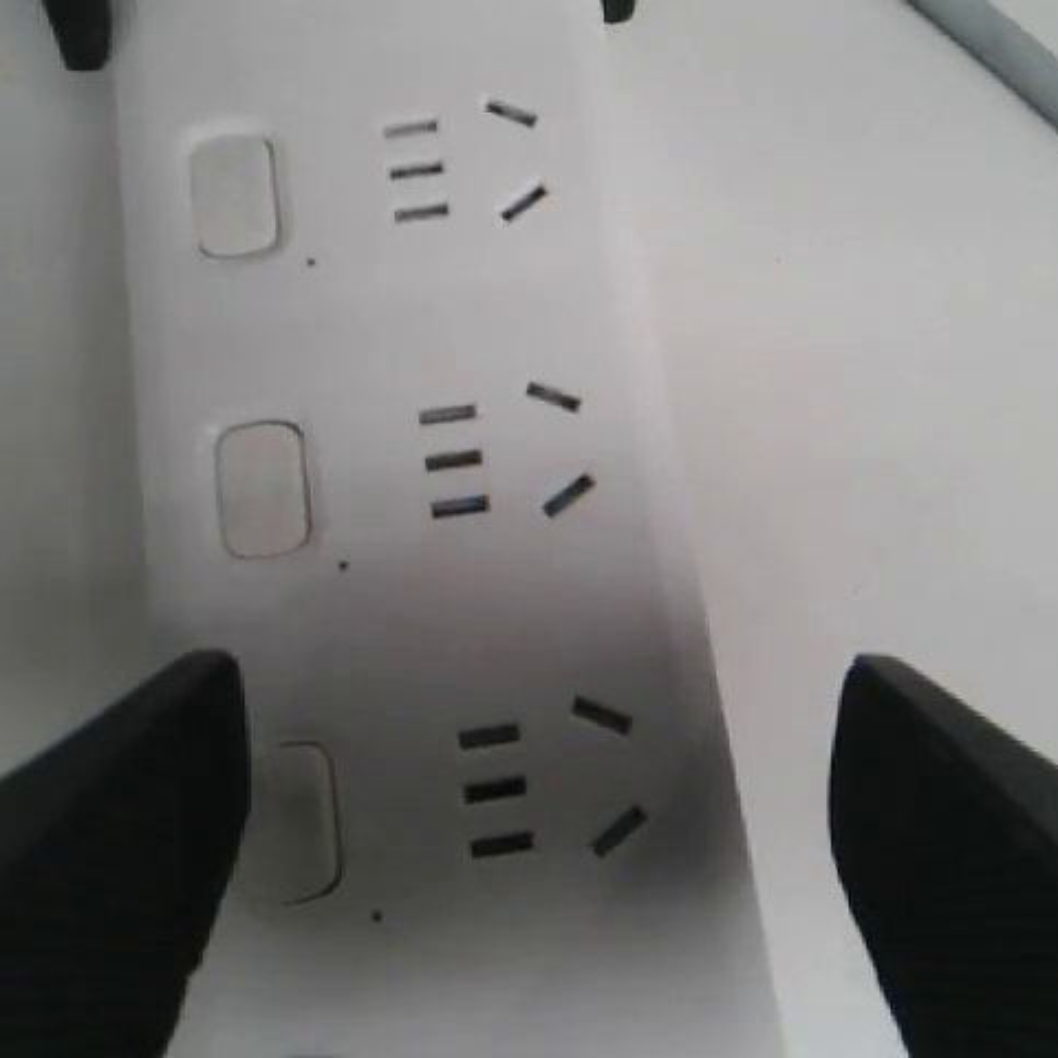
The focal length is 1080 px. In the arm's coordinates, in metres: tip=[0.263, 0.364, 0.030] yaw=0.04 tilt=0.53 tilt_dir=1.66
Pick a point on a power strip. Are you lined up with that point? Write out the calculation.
Power strip: at (411, 497)
Spot straight below the gripper: (538, 780)
Gap right in the image ≈ -0.018 m
Gap up in the image ≈ 0.036 m
Image right, in the arm's axes = (cos(yaw), sin(yaw)) = (cos(0.04), sin(0.04)) = (0.999, 0.040)
Image up, in the arm's axes = (-sin(yaw), cos(yaw)) = (-0.040, 0.999)
Move = gap right × image right + gap up × image up = -0.018 × (0.999, 0.040) + 0.036 × (-0.040, 0.999) = (-0.019, 0.035) m
Goal = tip + move = (0.263, 0.364) + (-0.019, 0.035) = (0.244, 0.399) m
Length of the move = √((-0.019)² + 0.035²) = 0.040 m
Lined up (within 0.02 m)? 0.040 ≥ 0.02, so no
